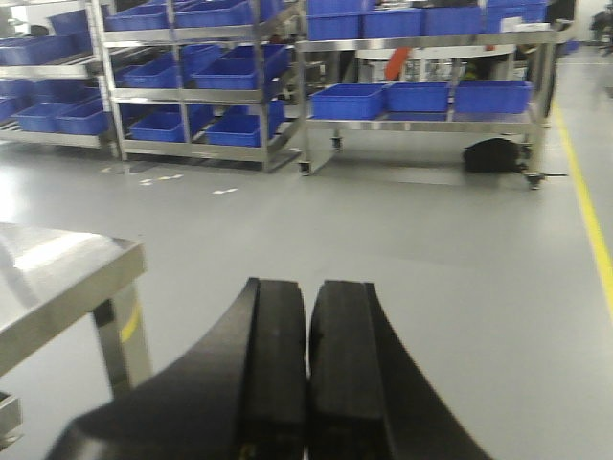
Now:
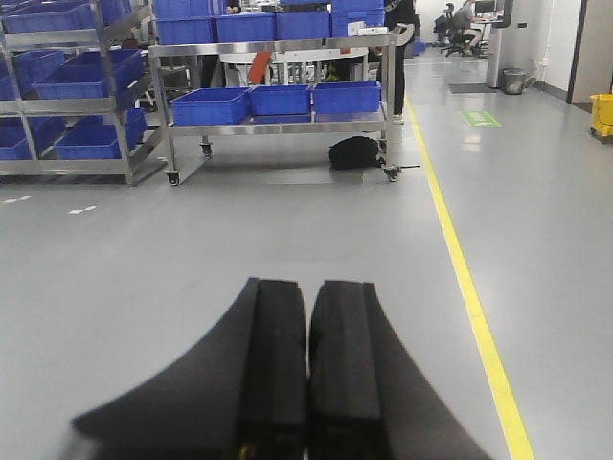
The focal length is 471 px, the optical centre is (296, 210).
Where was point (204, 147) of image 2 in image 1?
[334, 140]
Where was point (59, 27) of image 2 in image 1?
[220, 24]
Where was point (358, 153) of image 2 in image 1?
[496, 157]
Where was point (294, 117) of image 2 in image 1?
[430, 115]
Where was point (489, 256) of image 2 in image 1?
out of view
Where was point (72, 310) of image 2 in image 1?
[212, 277]
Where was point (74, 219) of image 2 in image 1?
[216, 199]
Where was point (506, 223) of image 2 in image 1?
out of view
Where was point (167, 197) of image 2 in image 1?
[298, 186]
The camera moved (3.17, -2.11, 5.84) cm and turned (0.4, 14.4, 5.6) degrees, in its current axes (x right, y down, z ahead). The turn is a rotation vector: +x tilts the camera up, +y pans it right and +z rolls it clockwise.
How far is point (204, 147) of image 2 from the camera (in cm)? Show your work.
In image 1: (334, 140)
Lens distortion: small
Without the rotation = (334, 140) rotated by (-0.4, -14.4, -5.6) degrees = (208, 145)
Shift in x = 208 - 204 = 4 px, too small to triangulate
Depth by eye: about 359.5 cm
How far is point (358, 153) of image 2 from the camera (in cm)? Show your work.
In image 1: (496, 157)
Lens distortion: small
Without the rotation = (496, 157) rotated by (-0.4, -14.4, -5.6) degrees = (362, 151)
Shift in x = 362 - 358 = 4 px, too small to triangulate
Depth by eye: about 314.2 cm
